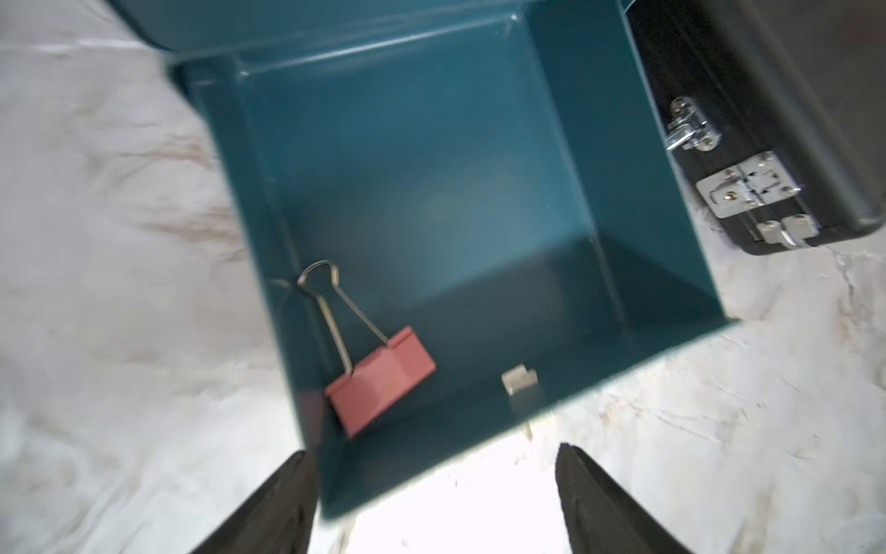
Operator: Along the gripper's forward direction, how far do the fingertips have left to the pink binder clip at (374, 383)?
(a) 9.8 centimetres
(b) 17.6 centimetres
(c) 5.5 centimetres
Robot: c
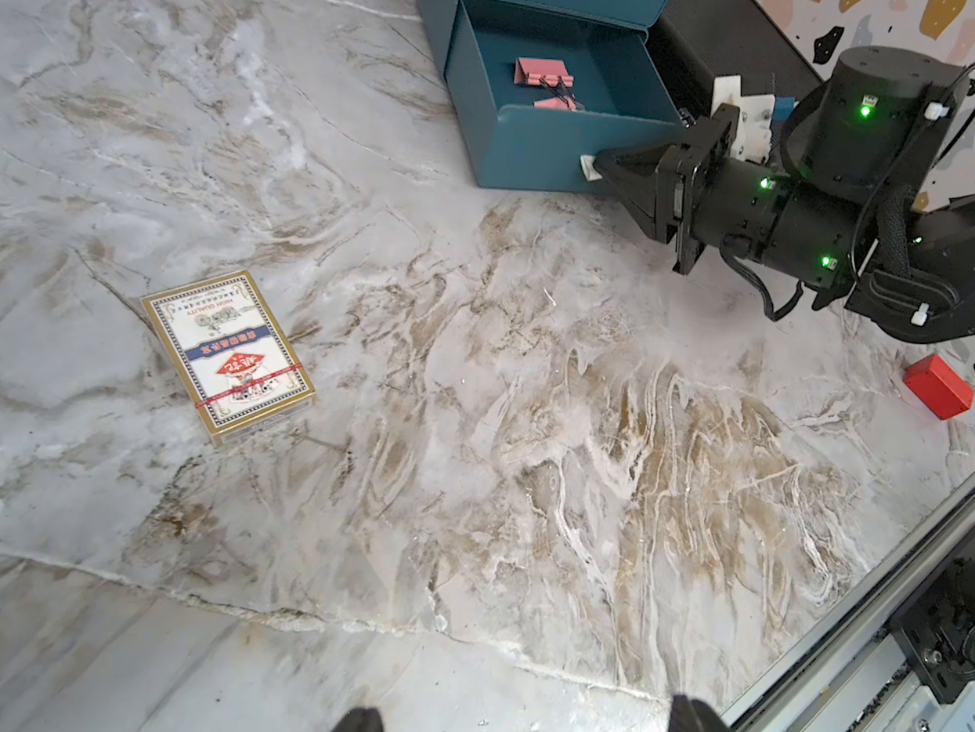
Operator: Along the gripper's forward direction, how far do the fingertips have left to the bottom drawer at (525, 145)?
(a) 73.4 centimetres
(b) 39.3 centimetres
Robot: b
